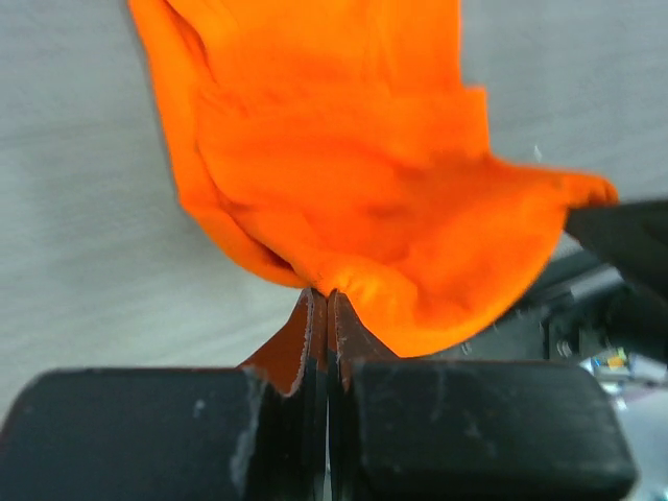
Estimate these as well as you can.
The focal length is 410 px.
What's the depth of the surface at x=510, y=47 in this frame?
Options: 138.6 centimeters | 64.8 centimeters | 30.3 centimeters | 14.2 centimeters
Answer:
30.3 centimeters
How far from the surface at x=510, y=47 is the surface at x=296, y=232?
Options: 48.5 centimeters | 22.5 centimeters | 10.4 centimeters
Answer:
22.5 centimeters
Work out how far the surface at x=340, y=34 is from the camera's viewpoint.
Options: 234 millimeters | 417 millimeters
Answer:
234 millimeters
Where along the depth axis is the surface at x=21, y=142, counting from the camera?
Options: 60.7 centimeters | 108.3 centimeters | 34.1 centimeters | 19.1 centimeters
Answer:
19.1 centimeters
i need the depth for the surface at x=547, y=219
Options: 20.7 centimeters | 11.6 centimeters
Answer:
20.7 centimeters
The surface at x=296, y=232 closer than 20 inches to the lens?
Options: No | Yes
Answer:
Yes
